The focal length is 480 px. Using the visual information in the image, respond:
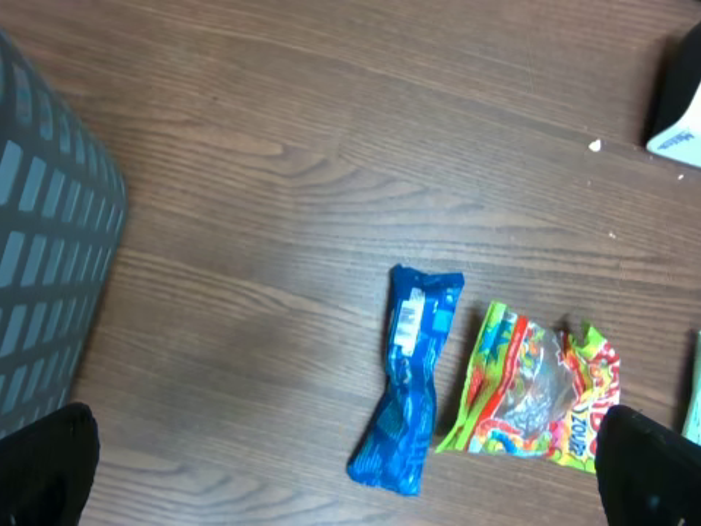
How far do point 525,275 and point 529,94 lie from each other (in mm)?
168

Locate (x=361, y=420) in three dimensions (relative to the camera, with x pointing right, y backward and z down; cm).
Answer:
(0.9, -41.0, 13.6)

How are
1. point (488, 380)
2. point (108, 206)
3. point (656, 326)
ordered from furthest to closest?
point (656, 326)
point (488, 380)
point (108, 206)

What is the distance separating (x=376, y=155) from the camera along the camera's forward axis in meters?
0.423

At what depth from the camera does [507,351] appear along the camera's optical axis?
37.6 cm

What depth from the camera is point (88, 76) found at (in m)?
0.400

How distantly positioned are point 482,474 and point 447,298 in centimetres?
16.3

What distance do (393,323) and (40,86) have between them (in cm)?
28.4

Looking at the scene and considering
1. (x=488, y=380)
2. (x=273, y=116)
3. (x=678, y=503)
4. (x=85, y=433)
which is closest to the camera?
(x=678, y=503)

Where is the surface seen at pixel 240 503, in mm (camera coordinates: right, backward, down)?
(-93, -396, 203)

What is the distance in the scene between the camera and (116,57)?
0.404 meters

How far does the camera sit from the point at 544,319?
431 mm

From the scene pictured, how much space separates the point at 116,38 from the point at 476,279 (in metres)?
0.380

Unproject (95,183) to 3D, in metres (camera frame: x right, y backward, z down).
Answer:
(-0.166, -0.304, -0.052)

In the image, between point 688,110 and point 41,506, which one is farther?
point 688,110

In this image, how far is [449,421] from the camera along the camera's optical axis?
41.8 centimetres

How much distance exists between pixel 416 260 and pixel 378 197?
0.213ft

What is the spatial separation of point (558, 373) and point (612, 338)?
0.341ft

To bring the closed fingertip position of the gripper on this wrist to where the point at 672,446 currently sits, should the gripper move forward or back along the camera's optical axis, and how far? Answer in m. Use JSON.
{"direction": "back", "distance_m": 0.023}

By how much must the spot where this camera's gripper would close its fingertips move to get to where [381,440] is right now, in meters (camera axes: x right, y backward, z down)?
(0.028, -0.290, 0.110)

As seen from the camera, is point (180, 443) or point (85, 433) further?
point (180, 443)

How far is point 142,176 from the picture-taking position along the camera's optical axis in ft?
1.315

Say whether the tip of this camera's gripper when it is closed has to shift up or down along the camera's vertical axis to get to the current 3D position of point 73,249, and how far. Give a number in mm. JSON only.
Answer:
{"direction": "up", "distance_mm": 43}

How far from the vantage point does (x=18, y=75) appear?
0.199 metres

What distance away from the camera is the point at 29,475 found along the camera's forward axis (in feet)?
0.246

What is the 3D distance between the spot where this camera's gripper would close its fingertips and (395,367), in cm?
29.8
